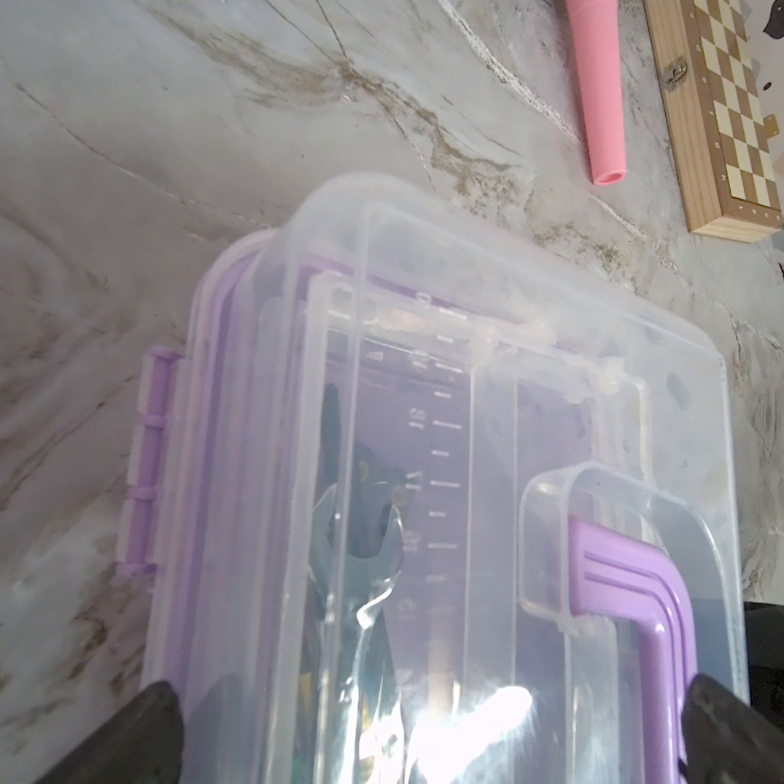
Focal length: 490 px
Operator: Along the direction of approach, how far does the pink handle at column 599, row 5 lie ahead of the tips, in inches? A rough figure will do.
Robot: Looks like 13 inches.
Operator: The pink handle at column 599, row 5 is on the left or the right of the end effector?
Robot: I'm going with right.
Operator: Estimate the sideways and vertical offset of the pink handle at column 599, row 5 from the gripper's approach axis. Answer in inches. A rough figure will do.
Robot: Shift 4 inches right and 7 inches up.
